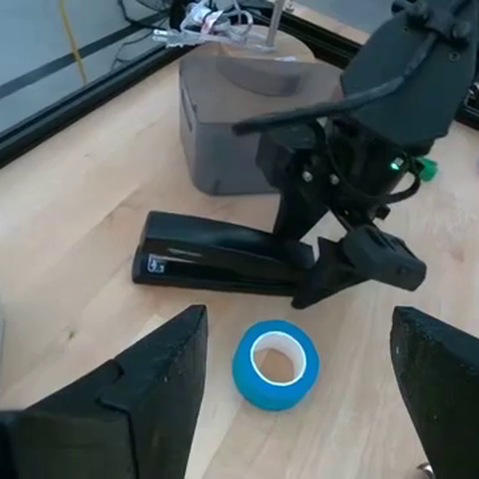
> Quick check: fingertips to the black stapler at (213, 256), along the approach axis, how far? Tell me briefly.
The black stapler at (213, 256): 22.3 centimetres.
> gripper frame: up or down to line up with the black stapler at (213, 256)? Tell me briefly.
The gripper should go down.
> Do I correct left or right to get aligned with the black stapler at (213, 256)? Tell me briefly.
left
